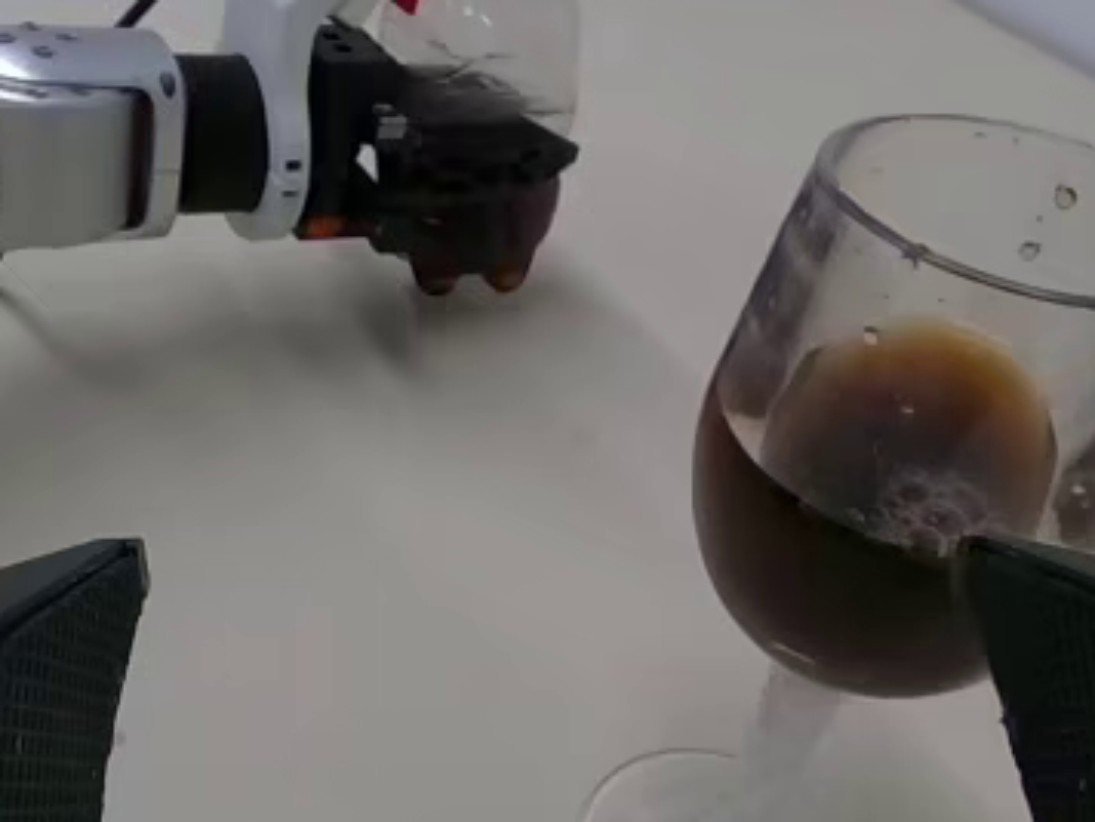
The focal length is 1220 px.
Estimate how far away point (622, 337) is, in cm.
44.8
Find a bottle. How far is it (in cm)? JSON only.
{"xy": [484, 4], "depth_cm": 39.6}
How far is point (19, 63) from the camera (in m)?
0.33
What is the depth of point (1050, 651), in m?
0.09
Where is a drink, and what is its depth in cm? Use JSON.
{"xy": [933, 460], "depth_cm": 17.1}
